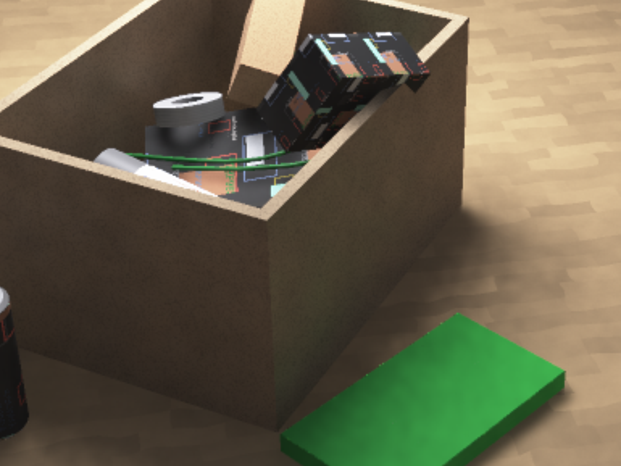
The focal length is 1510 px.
z offset the spot at column 423, row 55 from the spot at column 254, row 223 ... 0.21m.
farther from camera (the spot at column 207, row 205 vs the box located at column 266, row 42) ... The box located at column 266, row 42.
depth of the spot at column 515, row 347 ... 1.36m.
more remote of the spot at column 457, row 57 and the spot at column 466, row 436 ... The spot at column 457, row 57.
measured depth of the spot at column 189, row 378 ... 1.33m.
